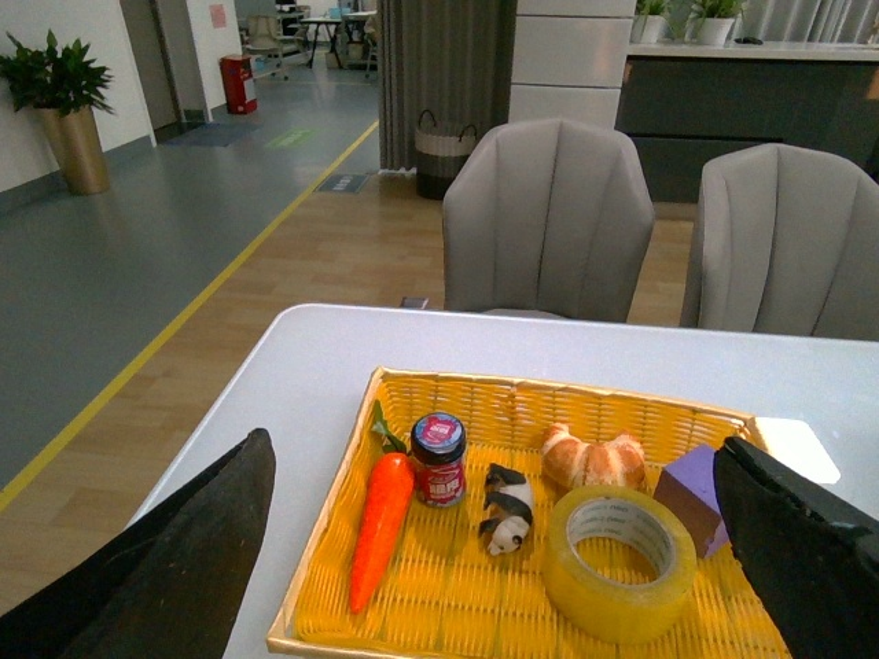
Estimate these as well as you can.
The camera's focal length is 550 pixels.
tool tip to the tape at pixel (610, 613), distance please
Reply in plain English.
I'd put it at 344 millimetres.
